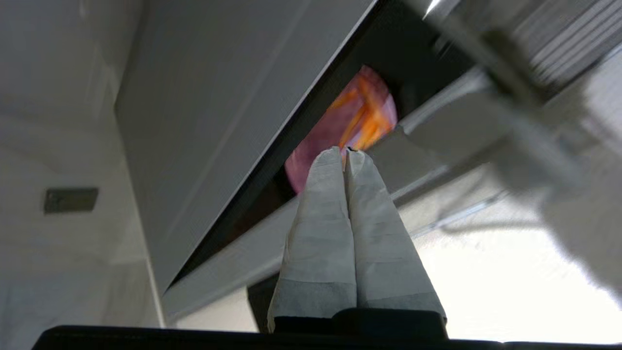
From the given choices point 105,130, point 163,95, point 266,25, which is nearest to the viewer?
point 266,25

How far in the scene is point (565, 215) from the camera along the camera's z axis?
32.4 centimetres

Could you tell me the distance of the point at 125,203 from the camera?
2.532ft

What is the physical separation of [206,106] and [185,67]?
0.210ft

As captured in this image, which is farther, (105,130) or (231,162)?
(105,130)

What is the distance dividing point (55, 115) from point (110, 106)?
0.079 m

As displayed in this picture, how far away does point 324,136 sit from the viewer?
0.458 meters

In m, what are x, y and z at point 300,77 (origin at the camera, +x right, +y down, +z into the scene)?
(-0.007, -0.058, 0.185)

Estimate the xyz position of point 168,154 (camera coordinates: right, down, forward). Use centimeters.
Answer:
(-15.3, -2.2, 33.4)

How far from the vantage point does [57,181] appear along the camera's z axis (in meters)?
0.620

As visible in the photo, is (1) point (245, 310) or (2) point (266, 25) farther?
(1) point (245, 310)

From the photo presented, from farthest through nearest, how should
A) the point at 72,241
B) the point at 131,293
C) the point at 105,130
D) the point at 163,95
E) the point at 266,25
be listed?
the point at 131,293 > the point at 72,241 > the point at 105,130 > the point at 163,95 > the point at 266,25

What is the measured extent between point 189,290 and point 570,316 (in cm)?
39.3

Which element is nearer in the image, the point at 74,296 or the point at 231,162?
the point at 231,162

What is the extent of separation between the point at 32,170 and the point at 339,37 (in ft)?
2.204

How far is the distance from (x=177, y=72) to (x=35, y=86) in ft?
0.990

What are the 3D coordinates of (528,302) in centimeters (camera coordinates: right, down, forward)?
(24.1, 14.1, 34.5)

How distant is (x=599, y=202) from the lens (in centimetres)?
30.7

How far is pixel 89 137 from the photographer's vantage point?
0.569 m

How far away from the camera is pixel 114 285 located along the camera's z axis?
3.353 feet

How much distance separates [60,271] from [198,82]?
94.7cm

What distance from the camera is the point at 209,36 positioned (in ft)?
0.879

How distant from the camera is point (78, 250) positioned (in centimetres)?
85.2
